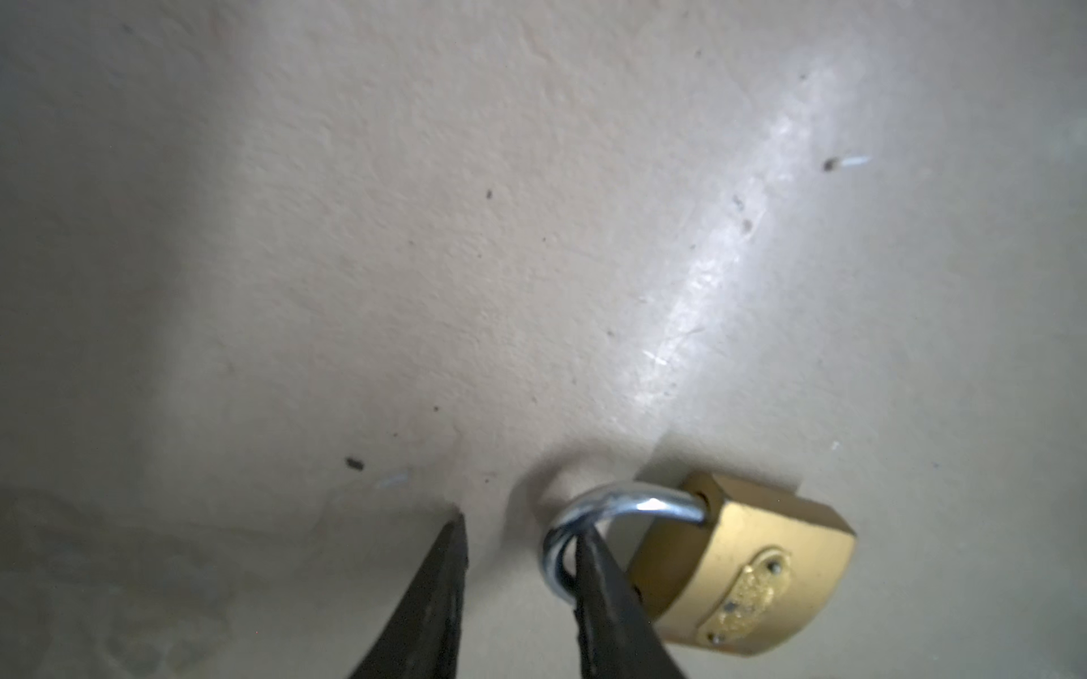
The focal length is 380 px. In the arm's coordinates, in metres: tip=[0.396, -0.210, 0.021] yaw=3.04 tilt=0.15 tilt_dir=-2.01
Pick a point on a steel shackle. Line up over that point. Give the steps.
Steel shackle: pixel (613, 501)
Going straight down, the gripper lands at: (517, 528)
Error right in the picture ~ 0.020 m
Error up in the picture ~ 0.017 m
Picture right, in the arm's axes = (cos(yaw), sin(yaw)) = (cos(3.04), sin(3.04)) = (-0.995, 0.101)
Picture up, in the arm's axes = (-sin(yaw), cos(yaw)) = (-0.101, -0.995)
Move = error right * picture right + error up * picture up = 0.020 * (-0.995, 0.101) + 0.017 * (-0.101, -0.995) = (-0.022, -0.015) m
Target = tip + move = (0.396, -0.210) + (-0.022, -0.015) = (0.374, -0.225) m
Distance to move = sqrt((-0.022)**2 + (-0.015)**2) = 0.027 m
Lined up to begin with (within 0.02 m)? 0.027 >= 0.02, so no
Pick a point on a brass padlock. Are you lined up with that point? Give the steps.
Brass padlock: pixel (734, 581)
Going straight down, the gripper lands at: (517, 528)
Error right in the picture ~ 0.049 m
Error up in the picture ~ -0.002 m
Picture right, in the arm's axes = (cos(yaw), sin(yaw)) = (cos(3.04), sin(3.04)) = (-0.995, 0.101)
Picture up, in the arm's axes = (-sin(yaw), cos(yaw)) = (-0.101, -0.995)
Move = error right * picture right + error up * picture up = 0.049 * (-0.995, 0.101) + (-0.002) * (-0.101, -0.995) = (-0.049, 0.007) m
Target = tip + move = (0.396, -0.210) + (-0.049, 0.007) = (0.347, -0.203) m
Distance to move = sqrt((-0.049)**2 + 0.007**2) = 0.049 m
Lined up (within 0.02 m)? 0.049 >= 0.02, so no
